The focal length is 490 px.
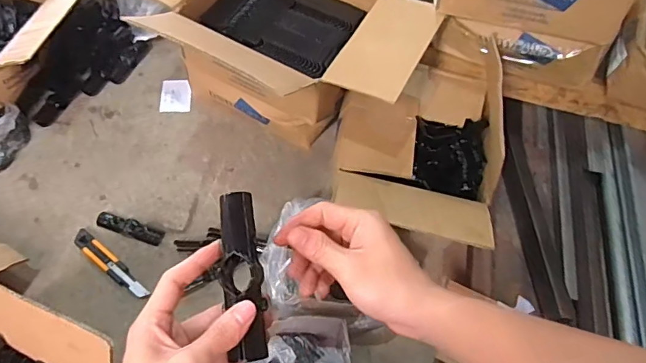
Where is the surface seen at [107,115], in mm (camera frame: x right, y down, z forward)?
(-476, -145, 1083)

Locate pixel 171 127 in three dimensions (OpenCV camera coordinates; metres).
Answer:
(-0.332, -0.118, 1.073)

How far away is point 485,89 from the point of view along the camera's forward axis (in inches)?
39.54

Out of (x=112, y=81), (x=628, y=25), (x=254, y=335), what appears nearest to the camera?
(x=254, y=335)

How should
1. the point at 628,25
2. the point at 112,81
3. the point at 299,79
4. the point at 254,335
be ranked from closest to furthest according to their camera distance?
the point at 254,335 < the point at 299,79 < the point at 628,25 < the point at 112,81

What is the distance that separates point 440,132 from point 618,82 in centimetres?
35.7

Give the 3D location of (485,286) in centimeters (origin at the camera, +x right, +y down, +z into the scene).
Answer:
(29.4, 18.9, 88.2)

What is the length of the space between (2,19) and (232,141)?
1.938ft

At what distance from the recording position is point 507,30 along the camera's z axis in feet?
2.947

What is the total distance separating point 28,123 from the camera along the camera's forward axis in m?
1.050

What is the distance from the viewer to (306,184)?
3.373ft

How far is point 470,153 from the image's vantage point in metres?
0.936

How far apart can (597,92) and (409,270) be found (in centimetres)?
82.5

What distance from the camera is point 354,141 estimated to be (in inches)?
36.43

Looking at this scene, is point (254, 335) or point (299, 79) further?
point (299, 79)

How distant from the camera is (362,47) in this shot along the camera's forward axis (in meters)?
0.862

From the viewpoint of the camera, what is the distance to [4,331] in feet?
2.146

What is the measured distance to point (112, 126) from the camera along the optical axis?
1071 millimetres

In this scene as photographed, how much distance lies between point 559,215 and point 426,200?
1.101 feet

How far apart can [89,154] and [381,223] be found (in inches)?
33.09

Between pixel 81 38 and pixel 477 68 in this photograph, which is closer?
pixel 477 68

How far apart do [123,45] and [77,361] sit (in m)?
0.772

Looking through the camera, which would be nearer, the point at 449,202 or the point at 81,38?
the point at 449,202
